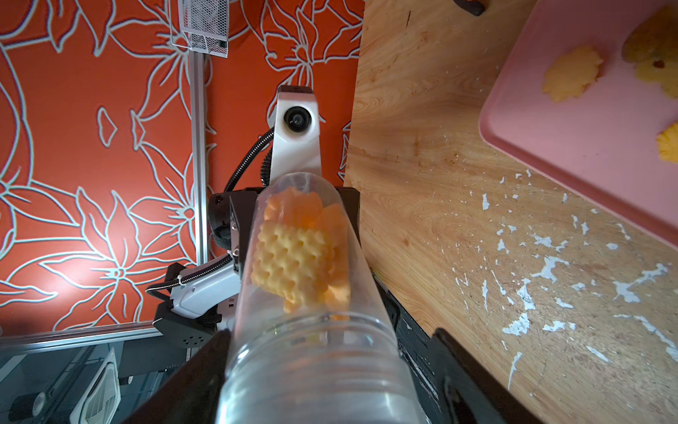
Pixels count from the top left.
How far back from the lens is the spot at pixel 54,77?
about 51.9 cm
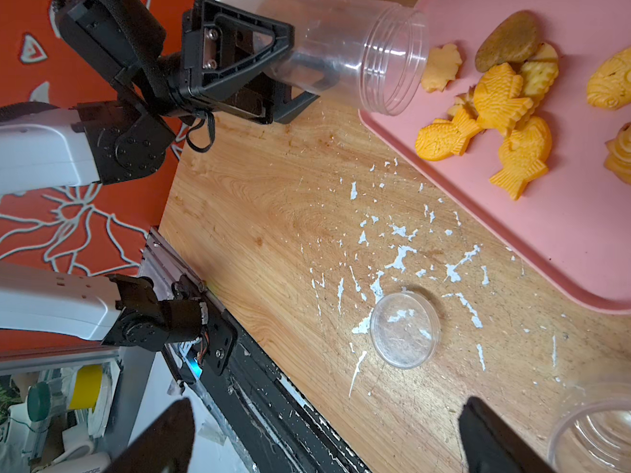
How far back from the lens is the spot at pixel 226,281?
about 52.4 cm
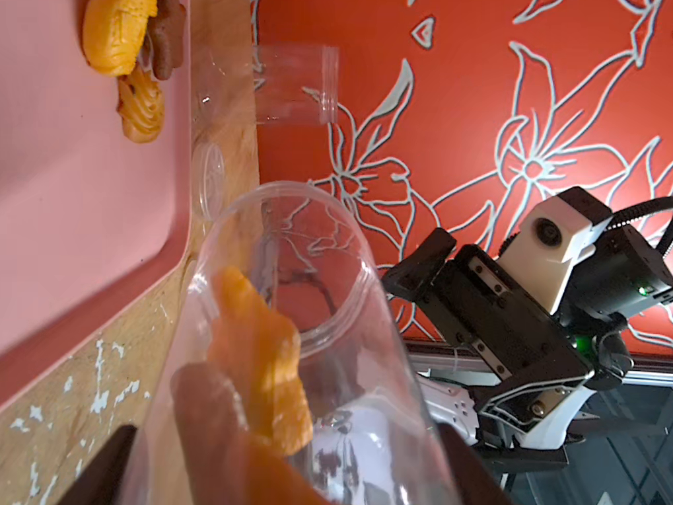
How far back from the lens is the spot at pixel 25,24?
about 13.9 cm
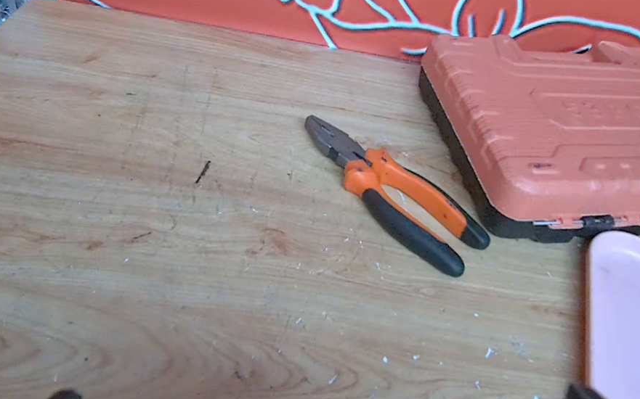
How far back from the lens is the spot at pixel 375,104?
about 45.0 cm
